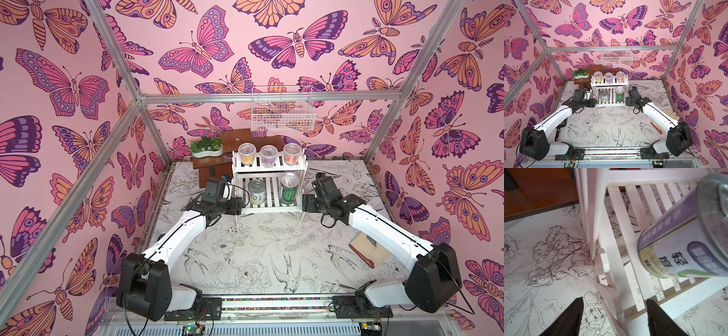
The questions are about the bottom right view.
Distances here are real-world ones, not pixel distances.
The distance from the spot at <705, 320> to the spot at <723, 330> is 6.7 cm.
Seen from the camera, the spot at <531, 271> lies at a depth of 20.5 cm.
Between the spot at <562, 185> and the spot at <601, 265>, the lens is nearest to the spot at <601, 265>.
